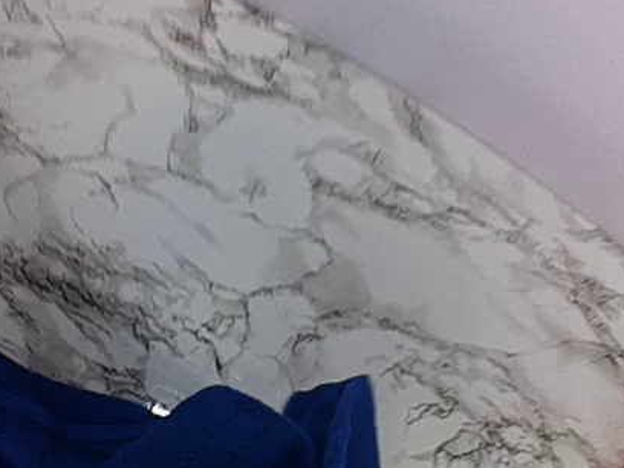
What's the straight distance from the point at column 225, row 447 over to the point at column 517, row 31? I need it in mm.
306 millimeters

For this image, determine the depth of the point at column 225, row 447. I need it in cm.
11.1 centimeters

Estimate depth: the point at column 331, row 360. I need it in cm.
27.8 centimeters

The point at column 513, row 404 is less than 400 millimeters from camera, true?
yes

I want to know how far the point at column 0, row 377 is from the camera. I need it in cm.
20.4 centimeters

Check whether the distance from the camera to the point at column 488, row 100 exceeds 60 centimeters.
no

